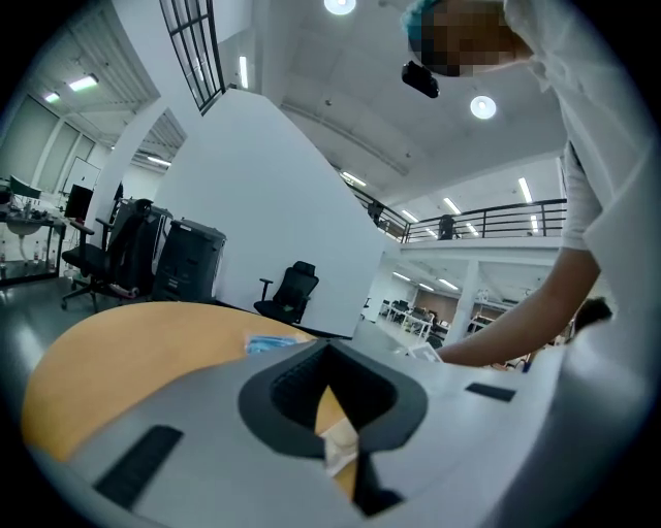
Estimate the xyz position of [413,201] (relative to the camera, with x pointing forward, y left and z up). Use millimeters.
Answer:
(6003, -3597, 2702)

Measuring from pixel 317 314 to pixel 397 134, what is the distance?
18.149 ft

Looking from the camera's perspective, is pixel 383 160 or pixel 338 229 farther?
pixel 383 160

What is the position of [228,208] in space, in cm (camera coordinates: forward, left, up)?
(183.9, 137.9, 75.3)

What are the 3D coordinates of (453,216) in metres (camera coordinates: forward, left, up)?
(3.393, -3.265, 1.271)

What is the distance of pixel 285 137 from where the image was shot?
78.44 inches

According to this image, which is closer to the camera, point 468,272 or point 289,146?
point 289,146

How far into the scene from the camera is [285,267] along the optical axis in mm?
2194

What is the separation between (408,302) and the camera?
6.98 meters

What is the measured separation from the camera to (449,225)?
3.42 meters

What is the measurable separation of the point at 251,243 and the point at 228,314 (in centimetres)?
161.5

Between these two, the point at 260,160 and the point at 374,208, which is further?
the point at 374,208

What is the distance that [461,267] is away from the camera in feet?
12.71

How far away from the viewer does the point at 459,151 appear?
301.4 centimetres

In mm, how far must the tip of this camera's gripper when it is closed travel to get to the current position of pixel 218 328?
571

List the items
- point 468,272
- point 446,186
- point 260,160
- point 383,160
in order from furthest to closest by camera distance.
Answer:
point 383,160 → point 446,186 → point 468,272 → point 260,160

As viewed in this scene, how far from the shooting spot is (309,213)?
7.376 ft

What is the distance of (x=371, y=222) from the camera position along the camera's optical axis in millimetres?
2653

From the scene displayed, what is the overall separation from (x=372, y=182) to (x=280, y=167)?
5540 mm

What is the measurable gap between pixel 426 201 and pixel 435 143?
253.7 cm

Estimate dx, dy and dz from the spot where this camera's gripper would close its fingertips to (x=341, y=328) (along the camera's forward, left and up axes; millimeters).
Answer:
(2490, -185, -1077)

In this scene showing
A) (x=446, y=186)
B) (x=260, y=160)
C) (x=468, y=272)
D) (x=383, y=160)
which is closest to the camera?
(x=260, y=160)

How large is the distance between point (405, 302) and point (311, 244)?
242.50 inches

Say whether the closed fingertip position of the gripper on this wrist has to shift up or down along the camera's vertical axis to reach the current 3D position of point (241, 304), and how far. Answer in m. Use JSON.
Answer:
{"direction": "down", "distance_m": 0.527}

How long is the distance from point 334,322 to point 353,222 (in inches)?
67.62

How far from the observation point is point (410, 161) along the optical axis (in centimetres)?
456.9

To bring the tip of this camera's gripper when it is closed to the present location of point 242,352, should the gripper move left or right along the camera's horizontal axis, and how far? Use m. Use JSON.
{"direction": "left", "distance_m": 0.288}
